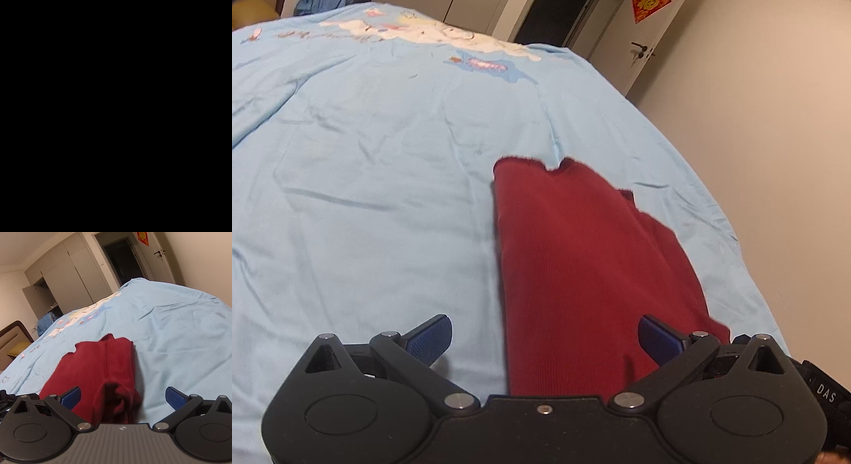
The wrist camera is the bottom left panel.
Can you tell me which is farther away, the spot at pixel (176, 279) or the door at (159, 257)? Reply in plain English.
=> It would be the spot at pixel (176, 279).
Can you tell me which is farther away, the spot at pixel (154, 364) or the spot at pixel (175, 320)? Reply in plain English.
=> It would be the spot at pixel (175, 320).
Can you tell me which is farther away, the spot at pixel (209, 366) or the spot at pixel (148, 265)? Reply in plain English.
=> It would be the spot at pixel (148, 265).
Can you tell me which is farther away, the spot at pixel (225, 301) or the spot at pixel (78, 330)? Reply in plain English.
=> It would be the spot at pixel (225, 301).
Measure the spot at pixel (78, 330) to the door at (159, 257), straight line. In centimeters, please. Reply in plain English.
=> About 201.5 cm apart.
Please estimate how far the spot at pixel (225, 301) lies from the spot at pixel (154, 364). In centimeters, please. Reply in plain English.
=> About 177.2 cm apart.
